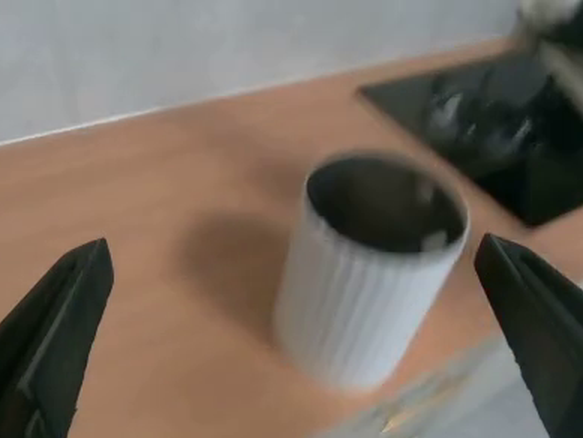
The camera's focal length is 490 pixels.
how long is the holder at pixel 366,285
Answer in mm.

228 millimetres

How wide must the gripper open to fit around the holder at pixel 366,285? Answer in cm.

13.0 centimetres

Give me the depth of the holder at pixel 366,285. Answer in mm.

382 millimetres

